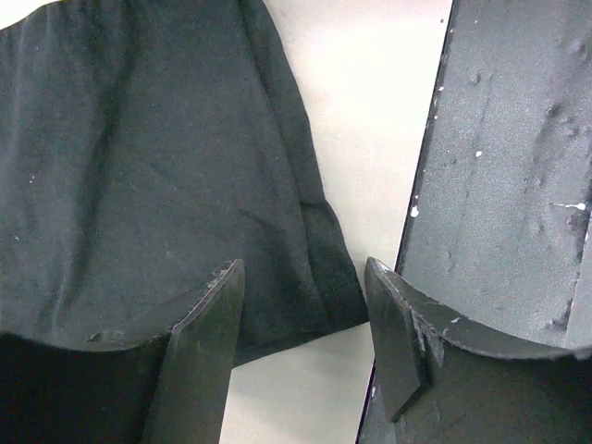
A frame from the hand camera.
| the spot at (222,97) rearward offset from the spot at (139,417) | 11.1 cm. |
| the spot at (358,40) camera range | 15.9 cm. |
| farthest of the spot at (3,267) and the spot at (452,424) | The spot at (3,267). |
